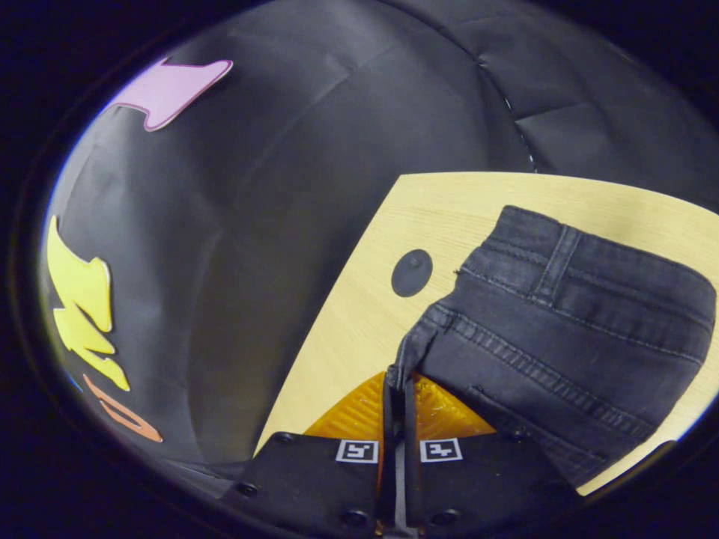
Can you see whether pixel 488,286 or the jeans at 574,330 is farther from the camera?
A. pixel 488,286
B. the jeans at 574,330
A
